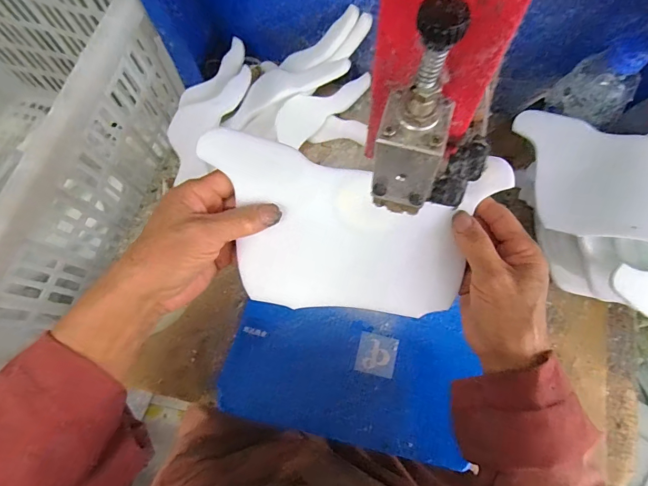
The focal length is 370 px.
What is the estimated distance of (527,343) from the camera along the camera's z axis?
0.839ft

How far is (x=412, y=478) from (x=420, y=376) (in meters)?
0.150

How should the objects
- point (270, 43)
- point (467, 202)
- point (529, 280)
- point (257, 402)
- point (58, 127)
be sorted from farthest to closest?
point (270, 43) → point (257, 402) → point (58, 127) → point (467, 202) → point (529, 280)

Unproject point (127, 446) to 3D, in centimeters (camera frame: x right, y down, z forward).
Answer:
(-14.8, 15.5, 30.0)

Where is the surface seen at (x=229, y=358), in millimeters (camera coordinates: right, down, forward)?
(-111, 137, 457)

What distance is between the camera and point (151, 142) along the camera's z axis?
0.599 meters

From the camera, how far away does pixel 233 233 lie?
0.286m

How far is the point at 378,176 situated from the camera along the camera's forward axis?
0.223 meters

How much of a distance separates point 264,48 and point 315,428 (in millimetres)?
528

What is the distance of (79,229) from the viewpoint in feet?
1.657

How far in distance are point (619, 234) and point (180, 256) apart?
16.68 inches

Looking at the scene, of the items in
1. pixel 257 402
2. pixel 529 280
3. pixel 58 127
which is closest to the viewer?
pixel 529 280

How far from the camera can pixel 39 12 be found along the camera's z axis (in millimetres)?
653

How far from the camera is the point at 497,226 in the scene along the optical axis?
296 mm

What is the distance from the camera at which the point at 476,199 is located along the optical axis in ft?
0.990

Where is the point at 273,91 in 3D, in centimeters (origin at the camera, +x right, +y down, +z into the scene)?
(-7.0, -21.7, 54.3)

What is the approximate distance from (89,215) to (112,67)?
0.622ft

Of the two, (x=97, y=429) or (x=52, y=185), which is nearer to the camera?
(x=97, y=429)

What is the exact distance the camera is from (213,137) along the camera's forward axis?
29.3 centimetres

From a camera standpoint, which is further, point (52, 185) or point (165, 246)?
point (52, 185)

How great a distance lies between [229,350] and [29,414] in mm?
227

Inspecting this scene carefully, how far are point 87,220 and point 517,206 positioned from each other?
57.6 cm

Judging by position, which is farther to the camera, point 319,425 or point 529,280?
point 319,425
